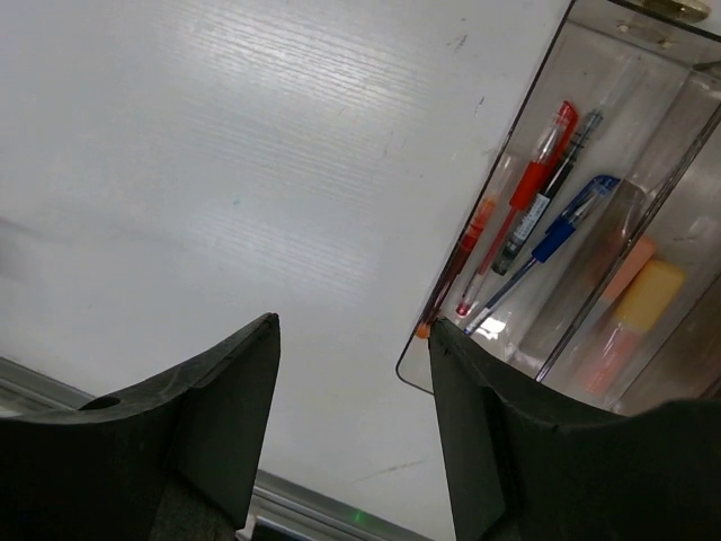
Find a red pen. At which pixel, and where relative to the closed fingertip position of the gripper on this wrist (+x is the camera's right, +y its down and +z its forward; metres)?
(543, 152), offset (0.110, -0.088, 0.116)

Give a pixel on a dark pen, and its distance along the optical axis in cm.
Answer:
[540, 196], 27.2 cm

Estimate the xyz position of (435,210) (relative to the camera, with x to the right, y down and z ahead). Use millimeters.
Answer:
(43, -38, 296)

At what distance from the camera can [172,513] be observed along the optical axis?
0.239 feet

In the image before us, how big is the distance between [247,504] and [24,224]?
0.40m

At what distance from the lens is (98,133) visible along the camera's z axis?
1.100 feet

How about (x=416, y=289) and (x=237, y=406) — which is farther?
(x=416, y=289)

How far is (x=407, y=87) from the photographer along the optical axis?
10.71 inches

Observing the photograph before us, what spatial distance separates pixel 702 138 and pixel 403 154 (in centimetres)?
16.9

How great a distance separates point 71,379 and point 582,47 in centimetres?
52.8

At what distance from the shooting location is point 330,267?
330mm

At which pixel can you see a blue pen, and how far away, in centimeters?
(559, 234), 27.4 centimeters

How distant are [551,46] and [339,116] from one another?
0.13 m

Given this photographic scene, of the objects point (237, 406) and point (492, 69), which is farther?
point (492, 69)

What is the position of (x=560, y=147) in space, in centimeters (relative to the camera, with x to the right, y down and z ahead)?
(11.3, -7.1, 26.1)

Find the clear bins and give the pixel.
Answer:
(512,143)

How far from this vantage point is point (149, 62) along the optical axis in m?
0.30

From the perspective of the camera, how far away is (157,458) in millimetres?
66

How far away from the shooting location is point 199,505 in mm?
82

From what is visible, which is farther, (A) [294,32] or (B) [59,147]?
(B) [59,147]

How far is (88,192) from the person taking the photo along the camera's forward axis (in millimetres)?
358
